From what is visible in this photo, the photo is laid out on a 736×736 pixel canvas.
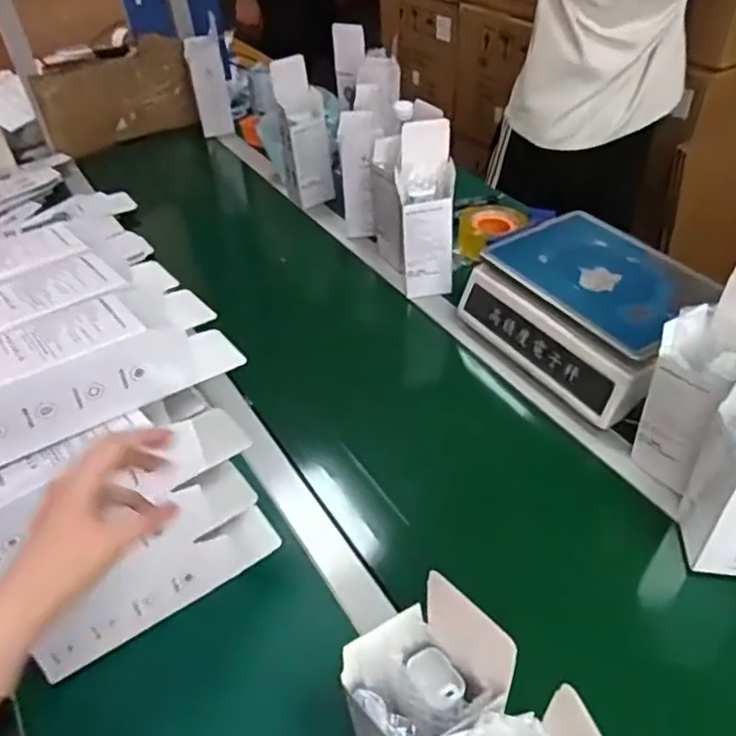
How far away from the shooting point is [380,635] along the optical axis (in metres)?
0.430

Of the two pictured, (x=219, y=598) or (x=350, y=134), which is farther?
(x=350, y=134)

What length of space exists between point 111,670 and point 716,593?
1.985 feet

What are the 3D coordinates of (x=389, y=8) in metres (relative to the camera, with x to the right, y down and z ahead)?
(0.064, -1.057, 1.906)

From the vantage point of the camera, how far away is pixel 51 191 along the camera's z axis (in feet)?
4.272

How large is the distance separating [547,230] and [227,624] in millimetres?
652

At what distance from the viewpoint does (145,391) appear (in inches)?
22.67

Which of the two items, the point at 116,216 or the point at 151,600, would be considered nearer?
the point at 151,600

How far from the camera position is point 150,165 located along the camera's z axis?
1.603 m

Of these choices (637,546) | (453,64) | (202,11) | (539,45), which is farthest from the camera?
(453,64)

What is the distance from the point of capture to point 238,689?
66.3 cm

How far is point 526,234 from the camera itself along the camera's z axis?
912mm

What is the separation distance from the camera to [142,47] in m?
1.346

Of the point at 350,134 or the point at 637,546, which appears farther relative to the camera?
the point at 350,134

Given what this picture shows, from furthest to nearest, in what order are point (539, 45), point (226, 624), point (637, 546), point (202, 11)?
point (202, 11) > point (539, 45) > point (637, 546) > point (226, 624)

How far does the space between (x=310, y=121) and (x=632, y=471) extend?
78.7cm

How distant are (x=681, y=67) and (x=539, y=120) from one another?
29.3cm

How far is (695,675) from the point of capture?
66.1cm

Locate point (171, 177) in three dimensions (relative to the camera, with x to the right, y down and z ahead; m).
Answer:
(-0.503, -0.489, 1.658)

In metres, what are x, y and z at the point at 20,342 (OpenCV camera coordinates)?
(-0.285, -0.021, 0.532)

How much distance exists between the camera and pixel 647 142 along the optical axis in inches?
53.72

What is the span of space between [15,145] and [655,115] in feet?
4.354

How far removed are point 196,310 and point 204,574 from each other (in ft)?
0.892
